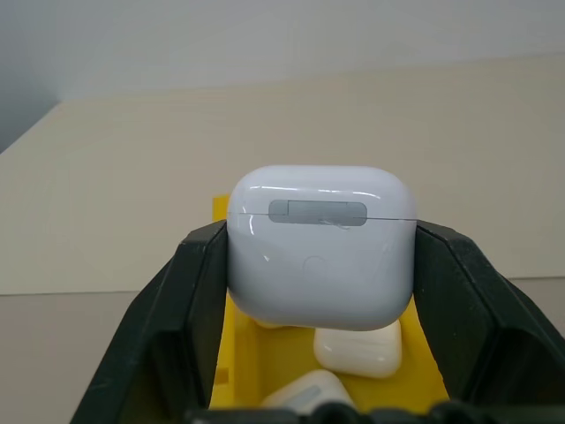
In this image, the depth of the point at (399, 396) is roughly 18 centimeters.
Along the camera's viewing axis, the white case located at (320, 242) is 9 centimeters out.
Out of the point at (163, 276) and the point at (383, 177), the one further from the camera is the point at (383, 177).
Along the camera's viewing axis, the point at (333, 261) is 8 centimeters out.
